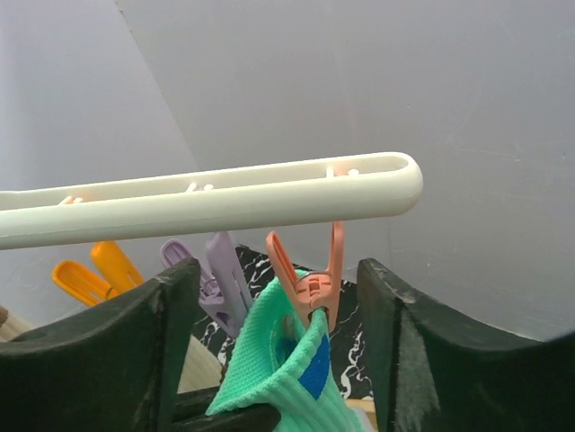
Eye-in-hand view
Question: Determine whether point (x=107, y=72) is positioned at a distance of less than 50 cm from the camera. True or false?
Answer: False

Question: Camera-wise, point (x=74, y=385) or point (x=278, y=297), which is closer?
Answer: Point (x=74, y=385)

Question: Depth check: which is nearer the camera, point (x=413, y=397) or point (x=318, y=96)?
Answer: Point (x=413, y=397)

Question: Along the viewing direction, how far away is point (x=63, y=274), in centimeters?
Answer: About 19.3 cm

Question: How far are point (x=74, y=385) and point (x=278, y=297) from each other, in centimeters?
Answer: About 12.0 cm

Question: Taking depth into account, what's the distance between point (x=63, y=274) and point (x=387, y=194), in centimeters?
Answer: About 16.0 cm

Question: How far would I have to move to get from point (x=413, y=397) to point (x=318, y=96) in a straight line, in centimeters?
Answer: About 48.0 cm

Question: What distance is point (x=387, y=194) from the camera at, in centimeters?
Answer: About 14.1 cm

